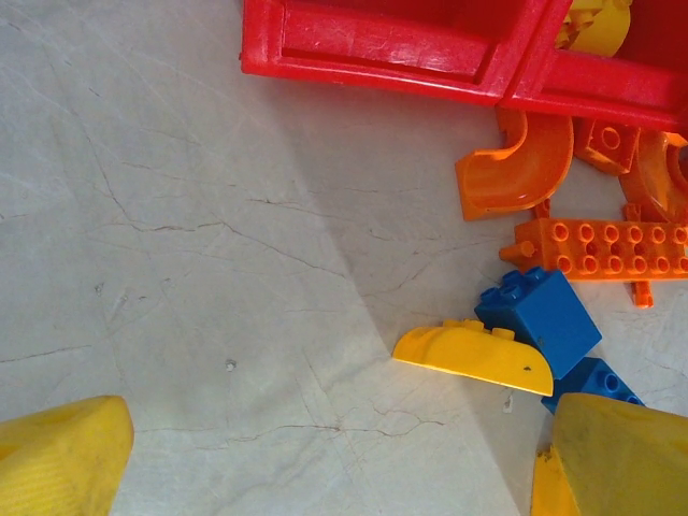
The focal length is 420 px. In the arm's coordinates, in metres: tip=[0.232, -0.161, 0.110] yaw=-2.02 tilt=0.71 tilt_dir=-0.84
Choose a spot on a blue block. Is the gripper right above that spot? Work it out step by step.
Blue block: pixel (535, 303)
Spot straight below the gripper: (272, 381)
Offset right in the picture: about 0.110 m
Offset up in the picture: about 0.032 m
Picture right, in the arm's axes = (cos(yaw), sin(yaw)) = (cos(-2.02), sin(-2.02)) = (-0.434, -0.901)
Picture up, in the arm's axes = (-sin(yaw), cos(yaw)) = (0.901, -0.434)
Move = offset right * picture right + offset up * picture up = 0.110 * (-0.434, -0.901) + 0.032 * (0.901, -0.434) = (-0.019, -0.113) m
Goal = tip + move = (0.232, -0.161) + (-0.019, -0.113) = (0.213, -0.274) m
Distance to move = sqrt((-0.019)^2 + (-0.113)^2) = 0.115 m
Lined up (within 0.02 m)? 0.115 >= 0.02, so no
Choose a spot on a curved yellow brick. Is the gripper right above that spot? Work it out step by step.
Curved yellow brick: pixel (457, 348)
Spot straight below the gripper: (272, 381)
Offset right in the picture: about 0.069 m
Offset up in the picture: about 0.013 m
Picture right, in the arm's axes = (cos(yaw), sin(yaw)) = (cos(-2.02), sin(-2.02)) = (-0.434, -0.901)
Picture up, in the arm's axes = (-sin(yaw), cos(yaw)) = (0.901, -0.434)
Move = offset right * picture right + offset up * picture up = 0.069 * (-0.434, -0.901) + 0.013 * (0.901, -0.434) = (-0.018, -0.068) m
Goal = tip + move = (0.232, -0.161) + (-0.018, -0.068) = (0.214, -0.229) m
Distance to move = sqrt((-0.018)^2 + (-0.068)^2) = 0.070 m
Lined up (within 0.02 m)? 0.070 >= 0.02, so no
